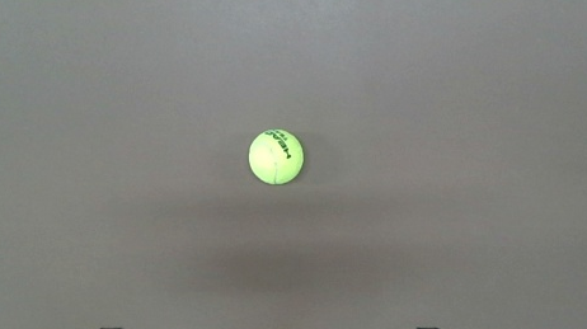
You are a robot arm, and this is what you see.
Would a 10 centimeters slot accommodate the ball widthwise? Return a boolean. True
